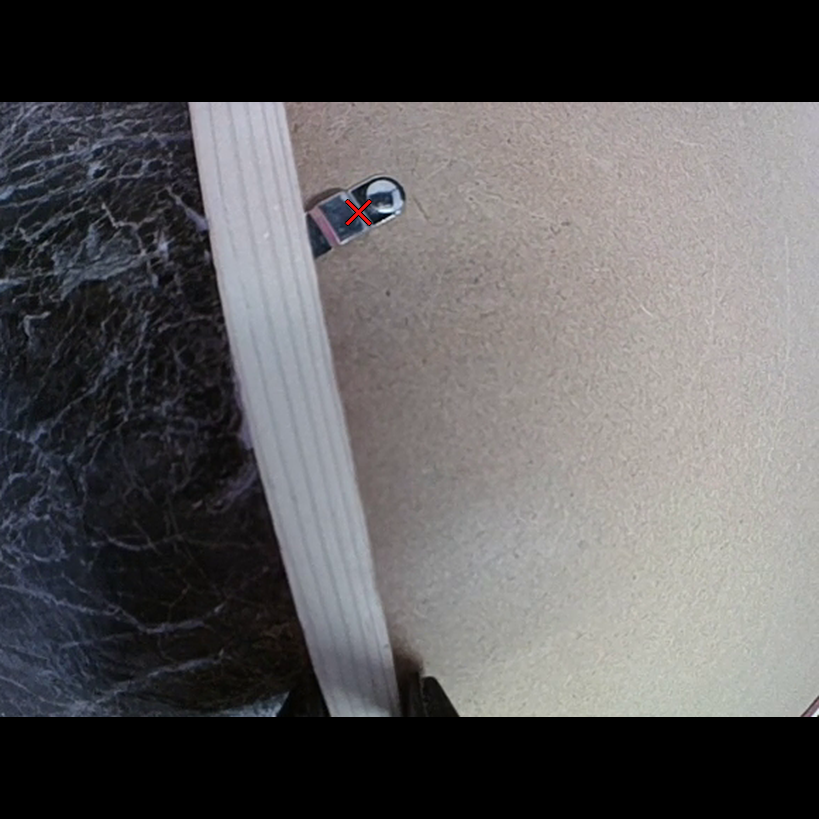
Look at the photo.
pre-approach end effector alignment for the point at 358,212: 0 centimeters to the left / 9 centimeters up.
